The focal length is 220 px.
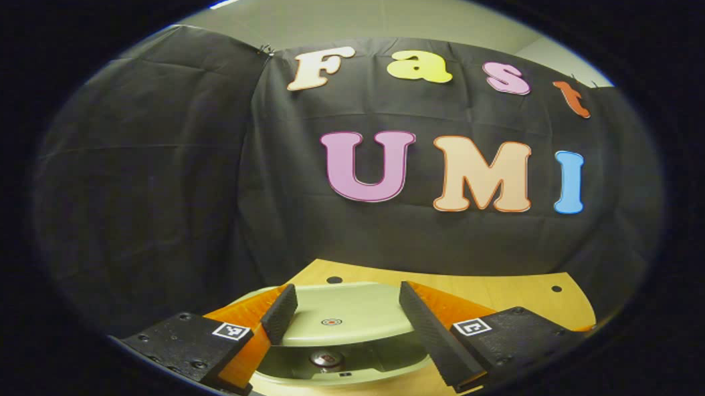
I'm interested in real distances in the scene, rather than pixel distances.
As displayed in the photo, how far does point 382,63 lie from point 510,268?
1.001 m

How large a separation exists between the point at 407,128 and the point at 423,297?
2.058 feet

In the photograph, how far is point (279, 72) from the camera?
29.78 inches

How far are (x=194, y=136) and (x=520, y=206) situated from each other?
1.142m

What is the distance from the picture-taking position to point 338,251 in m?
0.855

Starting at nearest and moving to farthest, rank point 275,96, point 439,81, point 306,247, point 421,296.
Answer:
point 421,296, point 439,81, point 275,96, point 306,247

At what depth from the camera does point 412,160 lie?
0.645 m

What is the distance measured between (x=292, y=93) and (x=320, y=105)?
159 millimetres

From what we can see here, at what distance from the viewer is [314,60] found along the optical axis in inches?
28.22

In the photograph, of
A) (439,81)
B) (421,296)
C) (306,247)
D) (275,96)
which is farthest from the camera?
(306,247)

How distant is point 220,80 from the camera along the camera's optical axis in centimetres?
59.8

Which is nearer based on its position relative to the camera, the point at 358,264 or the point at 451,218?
the point at 451,218

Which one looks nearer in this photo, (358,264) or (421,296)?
(421,296)

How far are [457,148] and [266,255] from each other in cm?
95.1

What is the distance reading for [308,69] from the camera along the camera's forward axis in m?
0.725

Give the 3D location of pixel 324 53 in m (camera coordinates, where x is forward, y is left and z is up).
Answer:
(0.702, 0.115, 0.708)

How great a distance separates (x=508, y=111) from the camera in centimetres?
52.7

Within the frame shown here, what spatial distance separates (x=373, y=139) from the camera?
2.203 ft

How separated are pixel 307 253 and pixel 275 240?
0.537ft

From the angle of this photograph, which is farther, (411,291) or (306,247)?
(306,247)

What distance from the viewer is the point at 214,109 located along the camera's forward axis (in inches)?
23.94

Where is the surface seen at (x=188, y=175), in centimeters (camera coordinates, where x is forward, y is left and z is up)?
(54.9, 54.9, 9.3)

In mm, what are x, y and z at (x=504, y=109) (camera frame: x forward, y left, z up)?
(532, -531, 353)
